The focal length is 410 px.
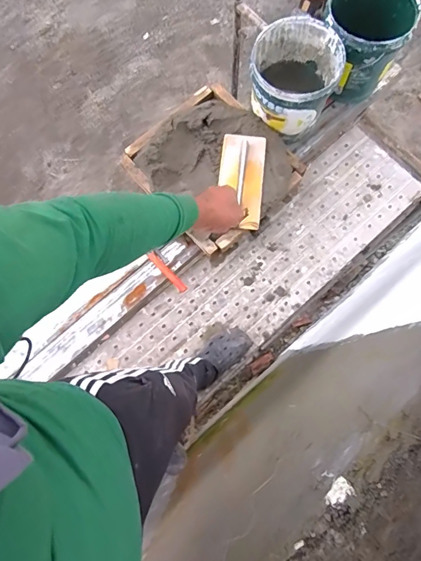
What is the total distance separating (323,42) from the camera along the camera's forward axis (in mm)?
1408

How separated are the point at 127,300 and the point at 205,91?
855 millimetres

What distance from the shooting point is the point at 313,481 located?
69.9cm

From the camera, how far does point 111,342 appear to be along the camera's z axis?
4.864 feet

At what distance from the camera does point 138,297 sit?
4.844 feet

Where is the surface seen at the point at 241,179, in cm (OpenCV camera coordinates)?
(10.7, -35.2, 142.3)

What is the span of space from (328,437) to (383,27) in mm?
1444

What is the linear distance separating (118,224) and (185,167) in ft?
3.50

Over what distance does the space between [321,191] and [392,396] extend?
1.04m

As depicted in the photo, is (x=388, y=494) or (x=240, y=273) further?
(x=240, y=273)

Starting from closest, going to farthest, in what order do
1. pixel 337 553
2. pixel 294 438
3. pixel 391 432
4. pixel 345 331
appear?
pixel 337 553 < pixel 391 432 < pixel 294 438 < pixel 345 331

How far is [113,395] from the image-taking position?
606 millimetres

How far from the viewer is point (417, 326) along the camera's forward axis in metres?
0.99

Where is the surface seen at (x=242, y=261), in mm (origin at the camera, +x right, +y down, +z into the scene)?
(122, -74, 1557)

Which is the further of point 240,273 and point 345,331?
point 345,331

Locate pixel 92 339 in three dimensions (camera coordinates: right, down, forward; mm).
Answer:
(-419, 210, 1449)

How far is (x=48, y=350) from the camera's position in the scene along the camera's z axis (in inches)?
56.12

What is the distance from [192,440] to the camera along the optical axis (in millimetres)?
2755

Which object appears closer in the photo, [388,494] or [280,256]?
[388,494]

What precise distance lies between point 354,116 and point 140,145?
2.810 feet

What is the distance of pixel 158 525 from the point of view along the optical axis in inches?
54.59

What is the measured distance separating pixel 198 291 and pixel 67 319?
0.48 m

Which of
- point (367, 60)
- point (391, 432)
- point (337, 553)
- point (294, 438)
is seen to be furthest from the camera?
point (367, 60)
